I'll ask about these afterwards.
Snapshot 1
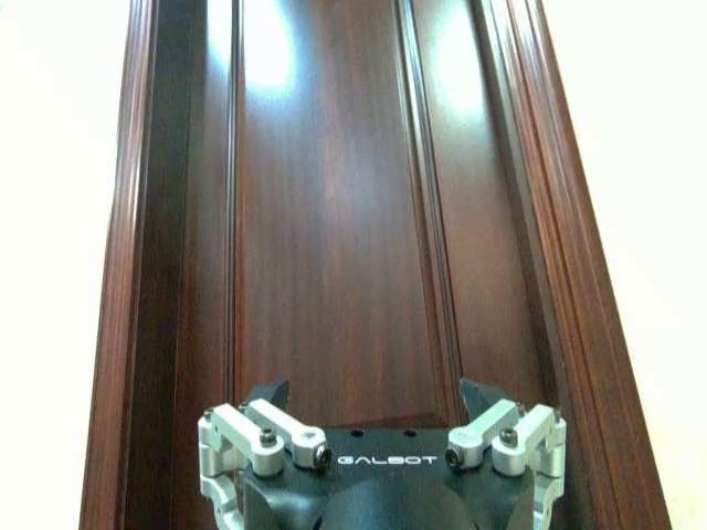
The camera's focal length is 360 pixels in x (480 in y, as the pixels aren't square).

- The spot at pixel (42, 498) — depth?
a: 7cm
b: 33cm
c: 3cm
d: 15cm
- b
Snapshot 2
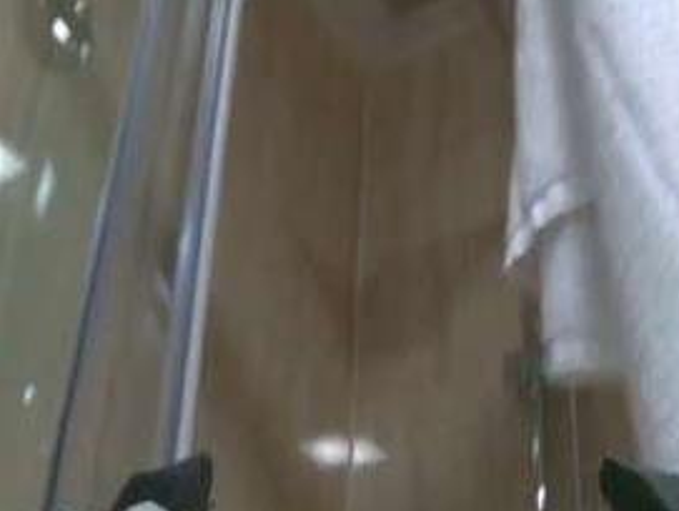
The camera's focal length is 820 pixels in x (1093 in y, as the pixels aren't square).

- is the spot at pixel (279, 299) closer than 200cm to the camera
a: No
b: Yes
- b
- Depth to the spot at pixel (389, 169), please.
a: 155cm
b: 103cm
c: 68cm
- a
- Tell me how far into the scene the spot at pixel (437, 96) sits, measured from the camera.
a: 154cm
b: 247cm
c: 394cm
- a
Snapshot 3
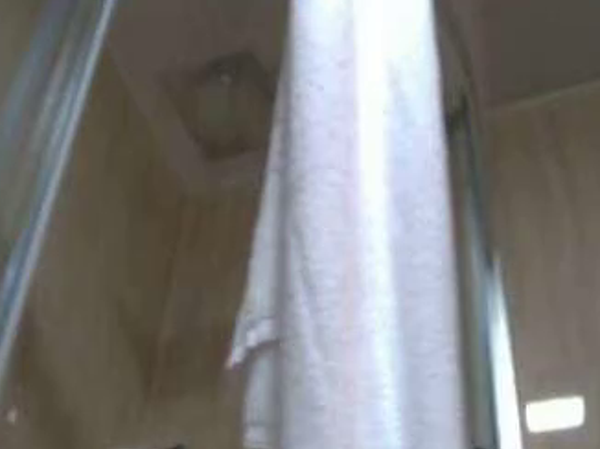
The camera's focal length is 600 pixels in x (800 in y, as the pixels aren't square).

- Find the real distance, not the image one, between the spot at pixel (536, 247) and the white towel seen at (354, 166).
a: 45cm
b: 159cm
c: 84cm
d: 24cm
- c
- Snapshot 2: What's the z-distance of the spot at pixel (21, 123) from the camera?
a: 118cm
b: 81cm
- b
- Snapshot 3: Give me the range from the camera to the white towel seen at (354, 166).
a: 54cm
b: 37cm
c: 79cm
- a
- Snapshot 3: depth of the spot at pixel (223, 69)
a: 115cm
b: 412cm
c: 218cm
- a
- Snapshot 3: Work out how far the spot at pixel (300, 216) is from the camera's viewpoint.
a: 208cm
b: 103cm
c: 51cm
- c
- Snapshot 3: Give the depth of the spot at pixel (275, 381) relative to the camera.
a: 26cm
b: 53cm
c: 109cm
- b
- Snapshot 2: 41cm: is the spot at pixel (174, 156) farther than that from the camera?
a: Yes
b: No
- a
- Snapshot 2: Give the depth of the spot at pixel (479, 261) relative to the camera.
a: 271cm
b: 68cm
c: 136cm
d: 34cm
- c
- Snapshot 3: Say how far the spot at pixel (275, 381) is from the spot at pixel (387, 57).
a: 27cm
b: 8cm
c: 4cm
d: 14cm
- a
